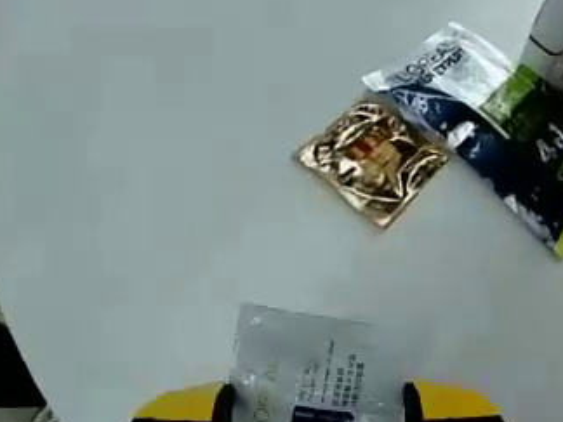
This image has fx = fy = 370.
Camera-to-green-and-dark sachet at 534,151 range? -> 19 centimetres
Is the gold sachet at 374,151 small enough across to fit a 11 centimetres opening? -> yes
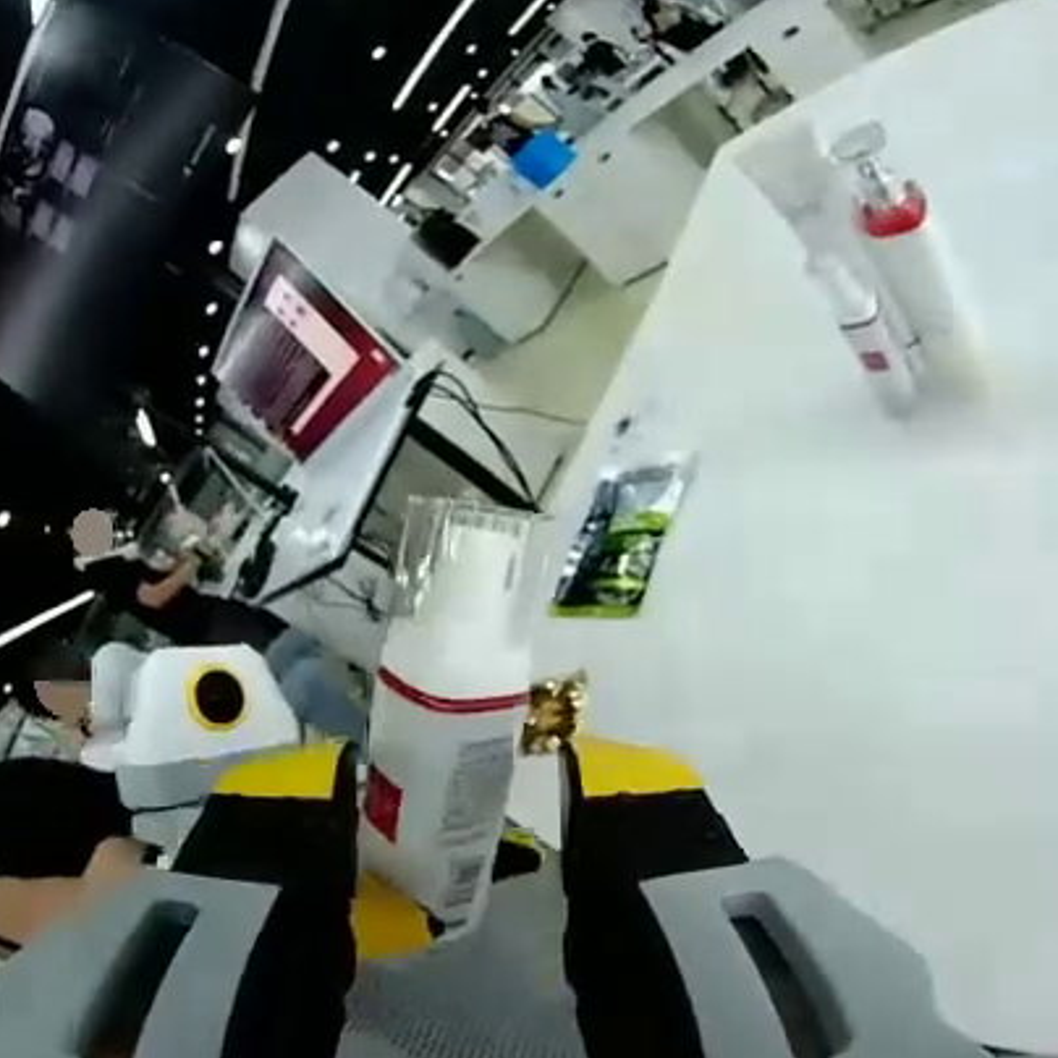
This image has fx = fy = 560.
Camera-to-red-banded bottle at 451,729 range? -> 10 centimetres
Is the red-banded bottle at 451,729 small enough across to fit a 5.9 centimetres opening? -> yes
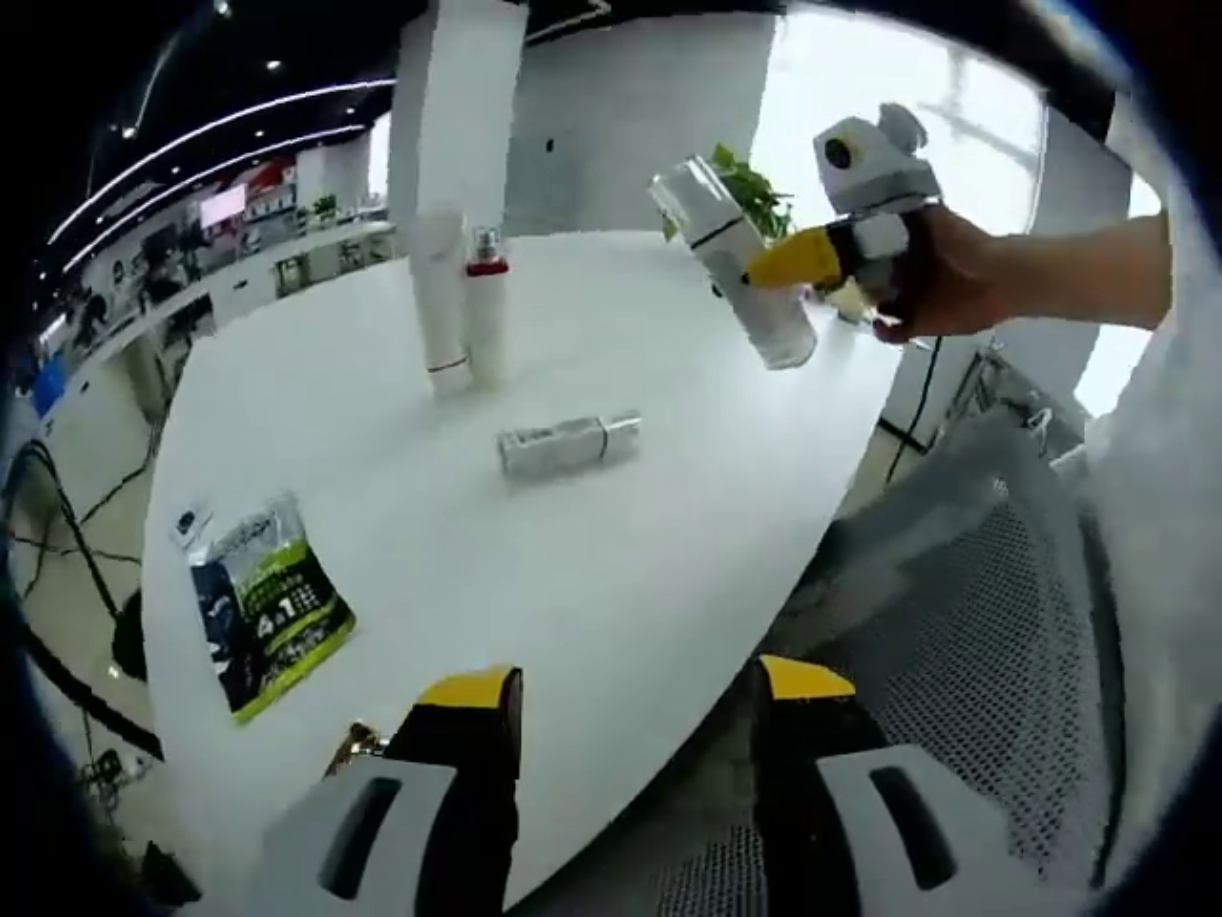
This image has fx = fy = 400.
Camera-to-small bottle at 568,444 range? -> 30 centimetres
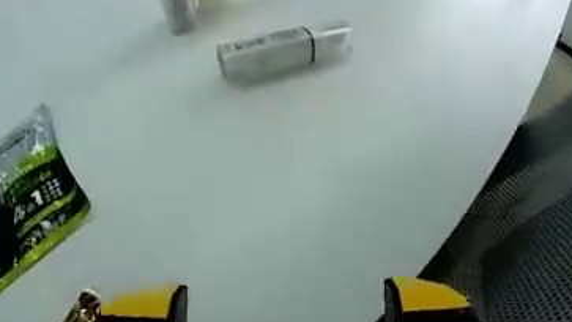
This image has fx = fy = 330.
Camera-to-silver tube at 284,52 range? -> 28 centimetres
